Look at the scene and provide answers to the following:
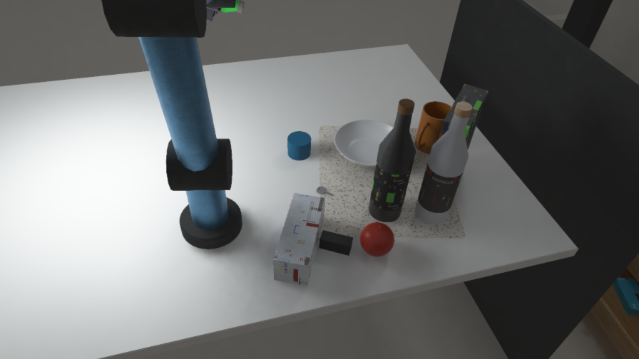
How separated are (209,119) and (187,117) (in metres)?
0.049

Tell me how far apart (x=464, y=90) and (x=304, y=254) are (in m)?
0.520

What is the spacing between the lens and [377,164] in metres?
0.979

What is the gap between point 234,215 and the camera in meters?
1.015

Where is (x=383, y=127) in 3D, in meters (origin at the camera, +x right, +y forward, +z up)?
(0.174, 1.272, 0.143)

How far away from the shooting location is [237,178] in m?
1.148

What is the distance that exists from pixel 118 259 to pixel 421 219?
0.662m

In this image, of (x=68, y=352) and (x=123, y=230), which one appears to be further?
(x=123, y=230)

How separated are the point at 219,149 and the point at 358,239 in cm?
36.7

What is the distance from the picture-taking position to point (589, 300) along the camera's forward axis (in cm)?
127.1

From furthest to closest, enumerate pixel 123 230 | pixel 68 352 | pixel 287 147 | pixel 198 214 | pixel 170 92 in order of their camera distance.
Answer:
pixel 287 147, pixel 123 230, pixel 198 214, pixel 68 352, pixel 170 92

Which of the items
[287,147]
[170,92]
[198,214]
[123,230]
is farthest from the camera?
[287,147]

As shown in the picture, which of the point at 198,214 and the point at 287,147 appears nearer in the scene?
the point at 198,214

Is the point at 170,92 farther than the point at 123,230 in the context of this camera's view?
No

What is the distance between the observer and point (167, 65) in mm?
654

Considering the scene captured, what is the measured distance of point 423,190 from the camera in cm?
102.4

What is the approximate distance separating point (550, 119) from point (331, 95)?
0.626 m

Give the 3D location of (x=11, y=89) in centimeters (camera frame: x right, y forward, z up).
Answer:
(-90.9, 137.6, 26.6)

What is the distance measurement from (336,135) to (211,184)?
1.458 feet

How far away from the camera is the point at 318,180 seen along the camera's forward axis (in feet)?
3.787

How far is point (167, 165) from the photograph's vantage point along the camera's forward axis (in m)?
0.854

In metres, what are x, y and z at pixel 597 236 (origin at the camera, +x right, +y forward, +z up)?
(0.718, 1.208, -0.147)

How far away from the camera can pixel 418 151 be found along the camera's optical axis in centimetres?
125.0
